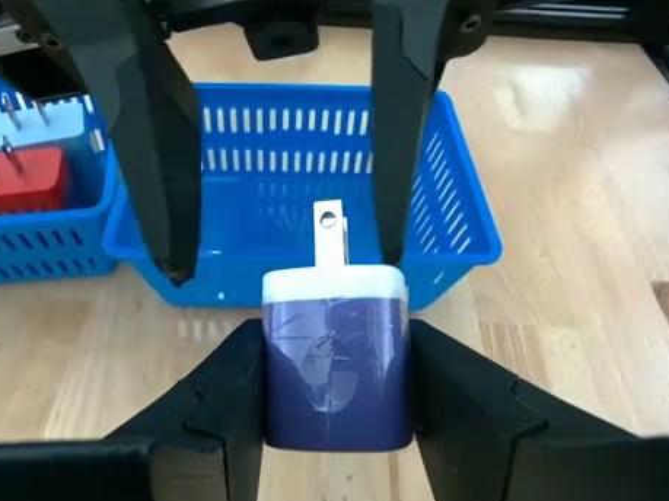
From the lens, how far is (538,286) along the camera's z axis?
0.819ft

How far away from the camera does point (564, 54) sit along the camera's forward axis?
0.400 m

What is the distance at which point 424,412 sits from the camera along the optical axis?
9.0 centimetres

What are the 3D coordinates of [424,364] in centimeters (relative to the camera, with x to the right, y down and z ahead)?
(1.6, 2.1, 8.8)

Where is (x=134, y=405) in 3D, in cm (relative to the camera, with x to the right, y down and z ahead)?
(-8.3, 6.5, 18.8)

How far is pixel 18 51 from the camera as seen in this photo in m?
0.138

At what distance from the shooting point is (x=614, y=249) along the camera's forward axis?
270 mm

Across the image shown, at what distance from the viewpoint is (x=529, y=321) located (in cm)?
23.6

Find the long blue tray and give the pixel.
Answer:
[458,206]

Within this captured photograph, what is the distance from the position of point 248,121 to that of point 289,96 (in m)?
0.026

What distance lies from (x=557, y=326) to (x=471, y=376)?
7.05 inches

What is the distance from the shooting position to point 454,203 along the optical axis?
221 mm

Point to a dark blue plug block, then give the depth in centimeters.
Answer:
[337, 369], 8.6 centimeters

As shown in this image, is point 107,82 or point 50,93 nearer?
point 107,82

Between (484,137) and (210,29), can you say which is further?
(210,29)

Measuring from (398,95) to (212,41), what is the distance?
1.060ft

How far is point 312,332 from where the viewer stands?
88 millimetres

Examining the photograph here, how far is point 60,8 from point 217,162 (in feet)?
0.542

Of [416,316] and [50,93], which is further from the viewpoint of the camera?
[416,316]
